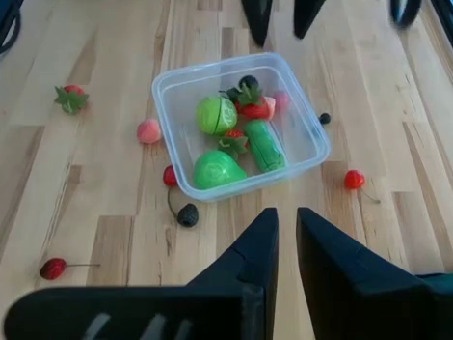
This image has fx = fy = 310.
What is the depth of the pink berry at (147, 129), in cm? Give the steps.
Actual size ≈ 3.0 cm
Edges: (145, 120), (151, 143)
Size in pixels = √((151 − 145)² + (143 − 120)²) = 24 px
Distance from the camera = focal length × actual size ÷ size in pixels = 310 × 3.0 ÷ 24 = 38.8 cm
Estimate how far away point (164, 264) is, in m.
0.34
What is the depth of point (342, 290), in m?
0.06
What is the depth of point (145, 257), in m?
0.34
